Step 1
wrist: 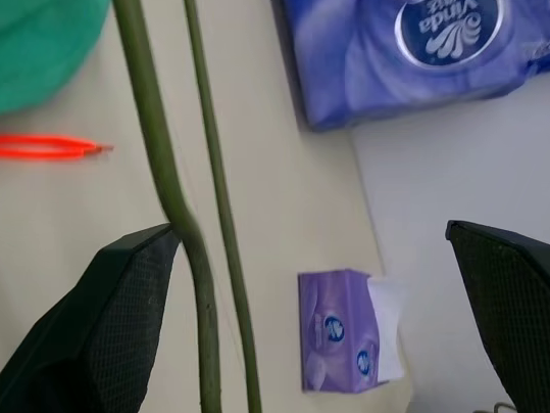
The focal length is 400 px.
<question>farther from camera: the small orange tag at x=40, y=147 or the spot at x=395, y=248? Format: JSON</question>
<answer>{"result": "spot at x=395, y=248"}</answer>
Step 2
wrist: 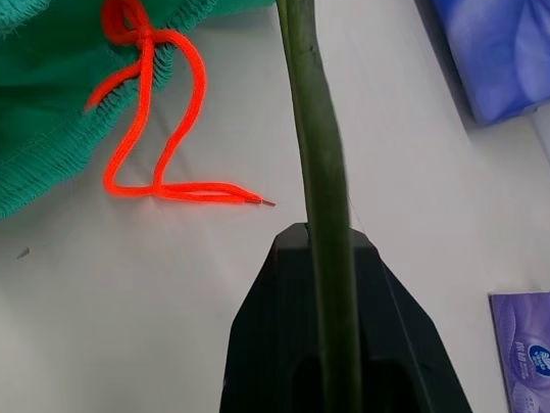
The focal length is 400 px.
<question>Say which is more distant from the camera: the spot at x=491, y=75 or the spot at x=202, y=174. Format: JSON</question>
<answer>{"result": "spot at x=491, y=75"}</answer>
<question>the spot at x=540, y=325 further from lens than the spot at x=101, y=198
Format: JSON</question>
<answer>{"result": true}</answer>
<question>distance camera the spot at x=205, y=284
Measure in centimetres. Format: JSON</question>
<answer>{"result_cm": 24.1}</answer>
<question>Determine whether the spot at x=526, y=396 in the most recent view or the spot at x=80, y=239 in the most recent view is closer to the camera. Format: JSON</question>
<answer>{"result": "spot at x=80, y=239 in the most recent view"}</answer>
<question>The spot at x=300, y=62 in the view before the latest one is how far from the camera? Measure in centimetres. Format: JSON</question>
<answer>{"result_cm": 46.1}</answer>
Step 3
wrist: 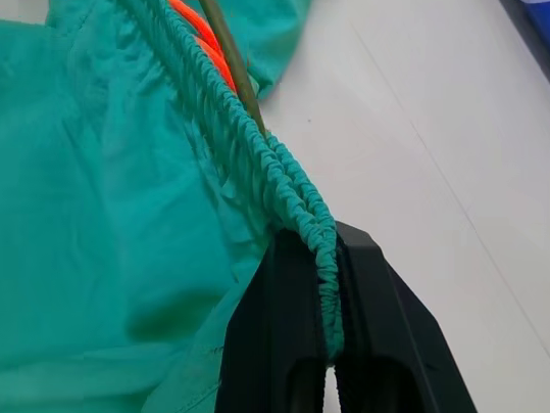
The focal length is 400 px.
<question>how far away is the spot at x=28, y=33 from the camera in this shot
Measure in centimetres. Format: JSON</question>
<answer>{"result_cm": 19.8}</answer>
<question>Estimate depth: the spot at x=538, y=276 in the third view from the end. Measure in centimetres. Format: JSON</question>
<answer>{"result_cm": 6.9}</answer>
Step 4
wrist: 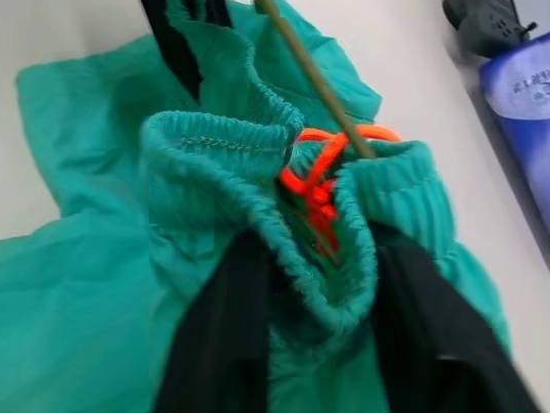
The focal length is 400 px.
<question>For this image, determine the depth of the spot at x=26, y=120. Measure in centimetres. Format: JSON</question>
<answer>{"result_cm": 20.4}</answer>
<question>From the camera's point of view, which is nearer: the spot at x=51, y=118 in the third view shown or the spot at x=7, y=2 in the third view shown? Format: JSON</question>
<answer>{"result": "spot at x=51, y=118 in the third view shown"}</answer>
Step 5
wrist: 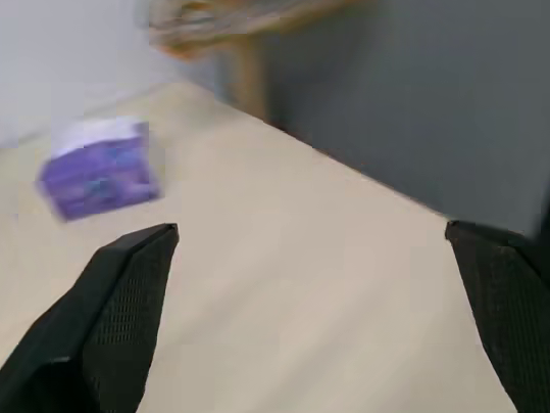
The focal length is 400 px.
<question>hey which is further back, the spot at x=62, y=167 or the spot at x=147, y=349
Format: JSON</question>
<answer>{"result": "spot at x=62, y=167"}</answer>
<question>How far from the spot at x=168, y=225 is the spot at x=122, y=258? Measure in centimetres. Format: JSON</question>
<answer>{"result_cm": 2.6}</answer>
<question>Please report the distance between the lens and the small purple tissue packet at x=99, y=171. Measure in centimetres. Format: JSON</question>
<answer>{"result_cm": 43.8}</answer>
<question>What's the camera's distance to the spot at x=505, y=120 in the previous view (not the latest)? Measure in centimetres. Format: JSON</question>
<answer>{"result_cm": 41.5}</answer>
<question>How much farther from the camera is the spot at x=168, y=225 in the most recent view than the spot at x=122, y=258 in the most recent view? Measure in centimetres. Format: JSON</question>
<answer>{"result_cm": 2.5}</answer>
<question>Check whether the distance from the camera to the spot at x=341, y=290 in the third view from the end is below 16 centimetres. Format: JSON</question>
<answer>{"result": true}</answer>
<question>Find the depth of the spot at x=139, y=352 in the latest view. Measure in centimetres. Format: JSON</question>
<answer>{"result_cm": 7.7}</answer>
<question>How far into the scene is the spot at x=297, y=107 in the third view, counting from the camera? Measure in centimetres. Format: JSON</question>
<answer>{"result_cm": 29.5}</answer>
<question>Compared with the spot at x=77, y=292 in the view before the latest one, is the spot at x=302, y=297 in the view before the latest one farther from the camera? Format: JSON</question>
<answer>{"result": false}</answer>
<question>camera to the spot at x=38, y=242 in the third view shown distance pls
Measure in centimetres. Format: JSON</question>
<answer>{"result_cm": 17.5}</answer>
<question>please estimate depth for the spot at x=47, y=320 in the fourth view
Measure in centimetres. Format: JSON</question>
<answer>{"result_cm": 16.4}</answer>
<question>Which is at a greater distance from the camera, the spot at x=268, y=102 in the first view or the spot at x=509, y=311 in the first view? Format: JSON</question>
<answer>{"result": "spot at x=268, y=102 in the first view"}</answer>
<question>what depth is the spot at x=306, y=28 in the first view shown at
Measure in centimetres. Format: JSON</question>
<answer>{"result_cm": 44.9}</answer>
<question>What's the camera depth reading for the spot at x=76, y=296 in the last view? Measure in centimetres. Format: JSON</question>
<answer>{"result_cm": 6.7}</answer>
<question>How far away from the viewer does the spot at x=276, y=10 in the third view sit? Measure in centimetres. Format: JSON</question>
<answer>{"result_cm": 28.0}</answer>
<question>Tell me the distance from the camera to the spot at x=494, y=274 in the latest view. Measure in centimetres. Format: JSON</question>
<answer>{"result_cm": 8.3}</answer>
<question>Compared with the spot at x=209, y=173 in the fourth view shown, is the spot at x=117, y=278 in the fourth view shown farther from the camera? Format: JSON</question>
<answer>{"result": true}</answer>
